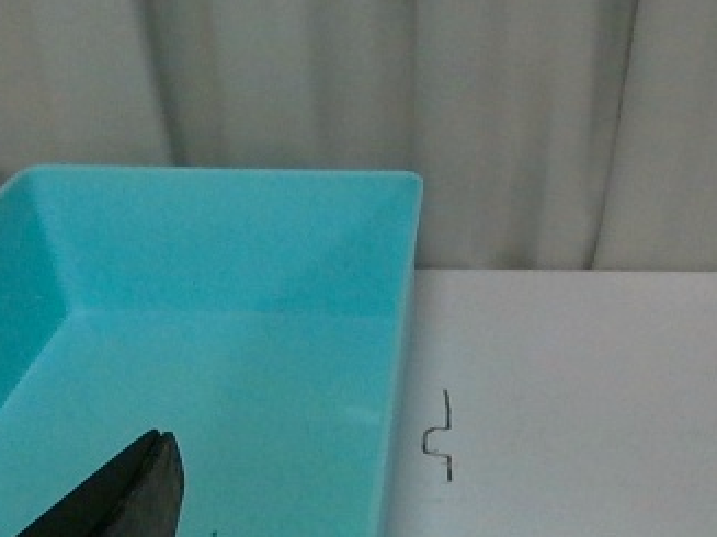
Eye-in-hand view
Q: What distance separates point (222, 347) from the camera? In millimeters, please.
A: Somewhere near 544 mm.
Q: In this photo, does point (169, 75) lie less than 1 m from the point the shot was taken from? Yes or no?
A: Yes
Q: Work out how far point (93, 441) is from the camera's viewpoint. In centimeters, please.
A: Close to 48.0 cm.
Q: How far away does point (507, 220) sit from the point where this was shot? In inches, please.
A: It's roughly 23.0 in from the lens.
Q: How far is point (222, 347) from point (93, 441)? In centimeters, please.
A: That's roughly 9.7 cm.
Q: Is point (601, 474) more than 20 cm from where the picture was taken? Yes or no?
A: Yes
